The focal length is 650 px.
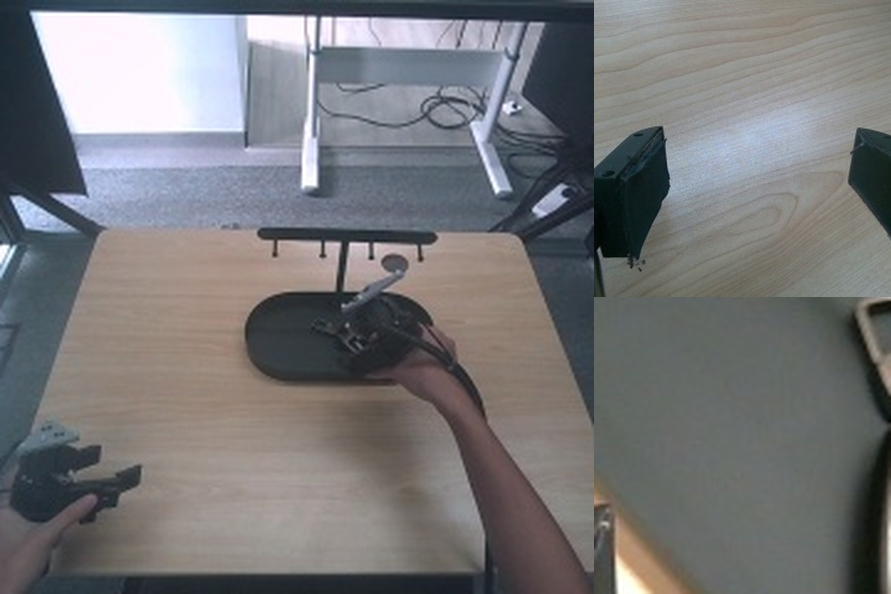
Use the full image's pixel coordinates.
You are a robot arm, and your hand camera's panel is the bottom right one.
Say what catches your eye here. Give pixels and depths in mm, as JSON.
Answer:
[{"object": "black oval tray", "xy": [697, 382], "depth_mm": 206}]

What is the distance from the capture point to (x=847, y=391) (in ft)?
0.683

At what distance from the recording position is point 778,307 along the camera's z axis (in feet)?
0.716

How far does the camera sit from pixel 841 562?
18.6 cm

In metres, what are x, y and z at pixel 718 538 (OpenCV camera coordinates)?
(-0.007, 0.027, 0.186)

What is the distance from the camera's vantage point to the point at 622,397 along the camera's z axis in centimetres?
20.2

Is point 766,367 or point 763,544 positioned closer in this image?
point 763,544

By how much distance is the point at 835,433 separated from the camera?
0.202 metres

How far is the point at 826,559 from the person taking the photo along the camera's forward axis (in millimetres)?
186

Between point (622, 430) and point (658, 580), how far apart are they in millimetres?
47

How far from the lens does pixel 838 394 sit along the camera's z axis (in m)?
0.207

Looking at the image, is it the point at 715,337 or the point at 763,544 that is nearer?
the point at 763,544

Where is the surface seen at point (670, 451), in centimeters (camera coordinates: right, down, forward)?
(-2.2, 0.2, 19.6)

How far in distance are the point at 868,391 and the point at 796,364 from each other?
2.4cm

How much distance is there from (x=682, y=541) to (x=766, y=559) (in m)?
0.025

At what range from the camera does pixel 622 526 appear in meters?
0.186

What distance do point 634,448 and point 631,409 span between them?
0.013 metres
